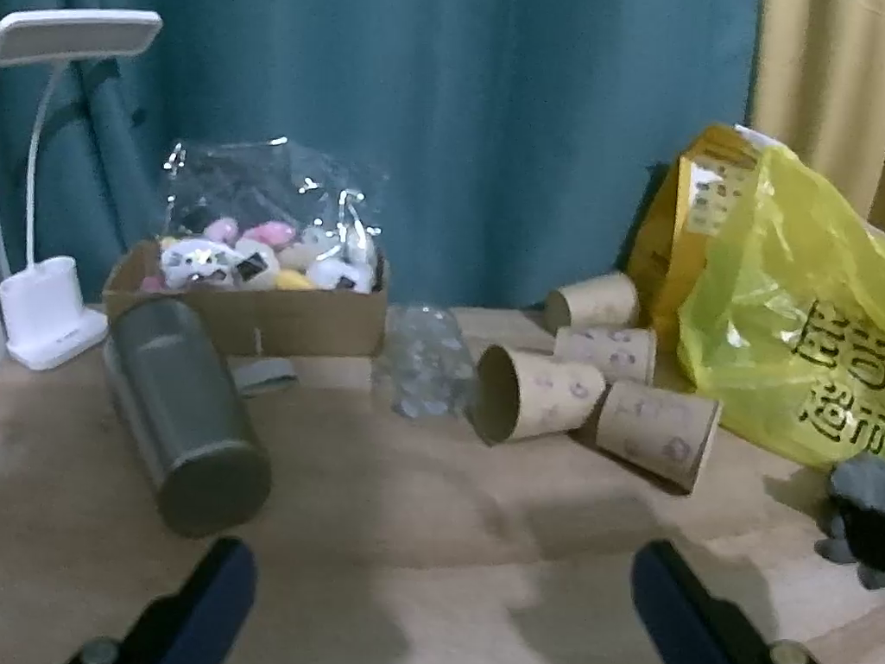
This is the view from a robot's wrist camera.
Within the frame, could more equal-width items be lined up side by side to the left of the yellow plastic bag at pixel x=832, y=341 than to its right?
[A] no
[B] yes
=> B
If this image were projected onto a see-through screen, is the yellow plastic bag at pixel x=832, y=341 on the left or right for viewers behind the screen?
[A] right
[B] left
=> B
